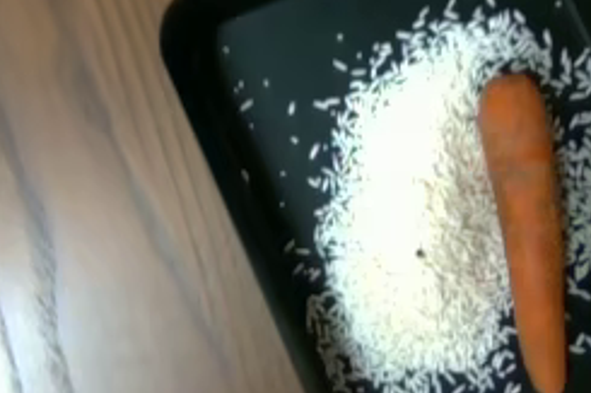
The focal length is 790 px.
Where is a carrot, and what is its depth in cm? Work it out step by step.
Location: (515, 116)
Endpoints: (506, 74), (562, 390)
Size in pixels = sqrt((562 - 506)**2 + (390 - 74)**2) = 321 px
Physical size ~ 13.5 cm
Distance from the camera = focal length * physical size / size in pixels = 790 * 13.5 / 321 = 33.2 cm
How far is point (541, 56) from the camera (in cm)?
35.2
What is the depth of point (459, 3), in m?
0.353
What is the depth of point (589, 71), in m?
0.353
